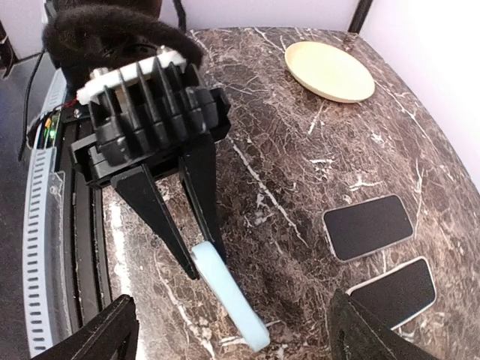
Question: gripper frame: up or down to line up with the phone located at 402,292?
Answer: It's down in the gripper's frame.

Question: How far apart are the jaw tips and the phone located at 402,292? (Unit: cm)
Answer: My estimate: 29.7 centimeters.

